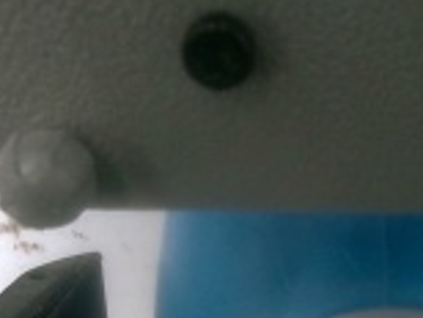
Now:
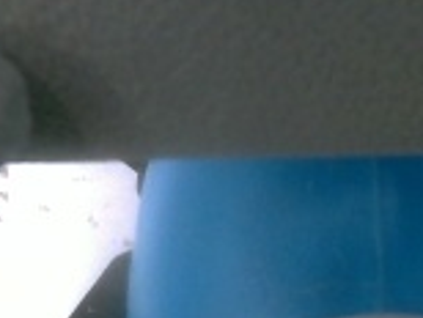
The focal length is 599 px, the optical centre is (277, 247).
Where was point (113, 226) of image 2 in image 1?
[146, 249]
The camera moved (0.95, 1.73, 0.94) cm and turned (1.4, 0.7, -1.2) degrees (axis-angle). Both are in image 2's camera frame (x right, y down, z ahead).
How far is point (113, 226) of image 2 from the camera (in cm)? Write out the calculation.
Same point in image 1: (146, 249)
Lens distortion: small
Corrected for the turn = (146, 249) rotated by (-1.4, -0.7, 1.2) degrees = (138, 261)
Parallax in y = 261 - 226 = 35 px
Pixels from centre = 261 - 247 = 14 px
Depth = (focal length × move down - pixels from centre × move ahead) / parallax = (599 × 1.73 - 14 × 0.94) / 35 = (1036.27 - 13.16) / 35 = 1023.11 / 35 = 29.2 cm
